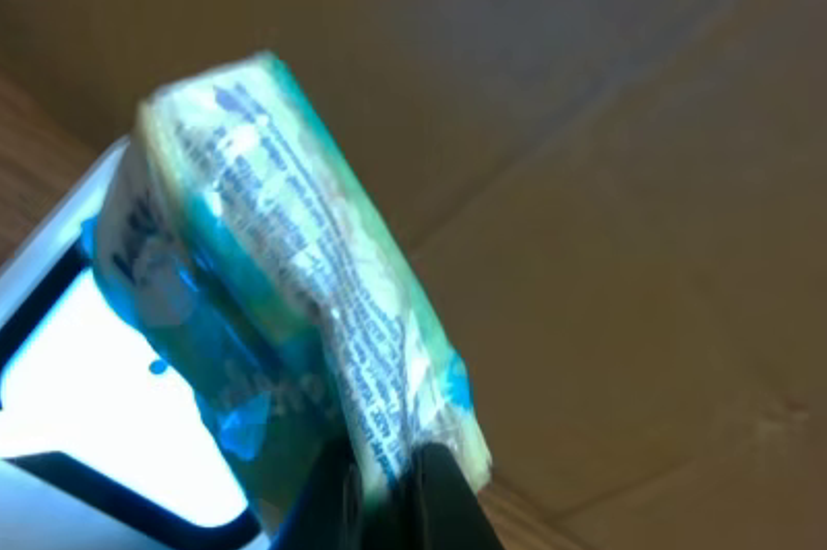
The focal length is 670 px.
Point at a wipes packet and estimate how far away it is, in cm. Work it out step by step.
Position in the image: (253, 267)
Endpoints: (145, 104), (396, 489)
Size in pixels = sqrt((396 - 145)^2 + (489 - 104)^2) = 460 px
Real size ≈ 6.0 cm
Depth = focal length * real size / size in pixels = 670 * 6.0 / 460 = 8.7 cm
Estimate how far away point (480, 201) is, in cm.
23.9
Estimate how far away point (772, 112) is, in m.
0.195
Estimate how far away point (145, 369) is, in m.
0.154
